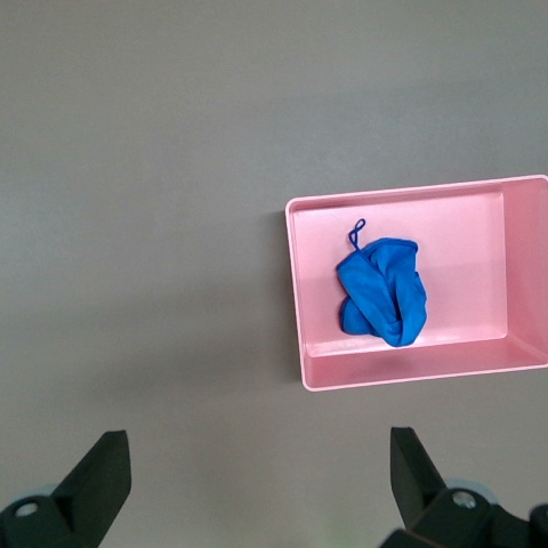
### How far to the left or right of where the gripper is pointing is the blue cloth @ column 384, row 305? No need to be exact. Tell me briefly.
Around 14 cm right.

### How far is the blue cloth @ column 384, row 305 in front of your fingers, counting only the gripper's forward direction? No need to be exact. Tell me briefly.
42 cm.

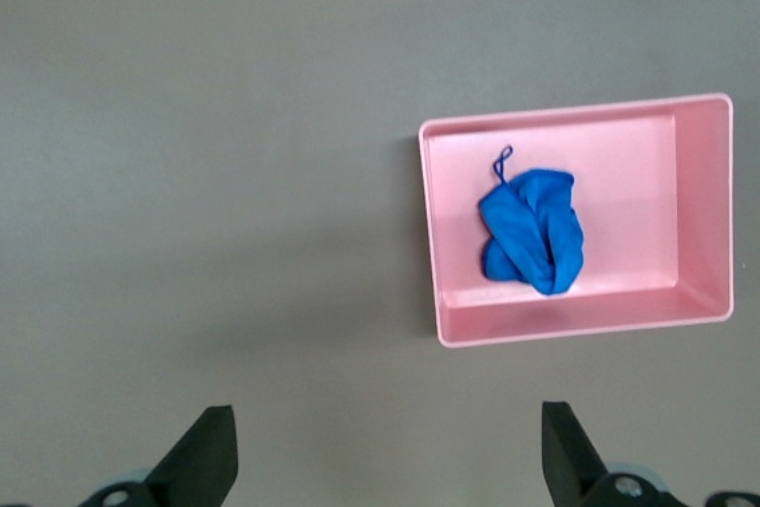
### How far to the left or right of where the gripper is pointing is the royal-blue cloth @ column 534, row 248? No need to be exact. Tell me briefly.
Around 14 cm right.

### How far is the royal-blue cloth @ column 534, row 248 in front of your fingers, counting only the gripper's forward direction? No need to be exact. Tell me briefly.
42 cm.

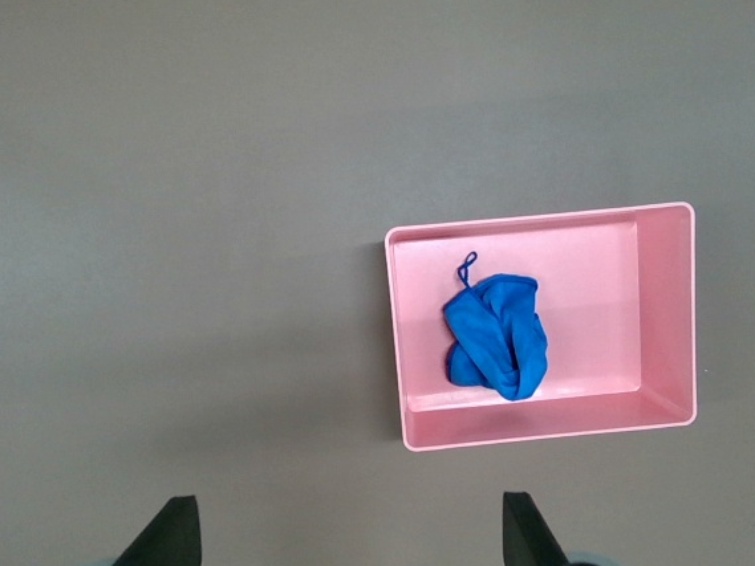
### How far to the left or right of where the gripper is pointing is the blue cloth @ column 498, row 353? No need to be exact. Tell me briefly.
Around 14 cm right.

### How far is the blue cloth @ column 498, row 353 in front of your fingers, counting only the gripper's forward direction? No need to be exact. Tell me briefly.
42 cm.

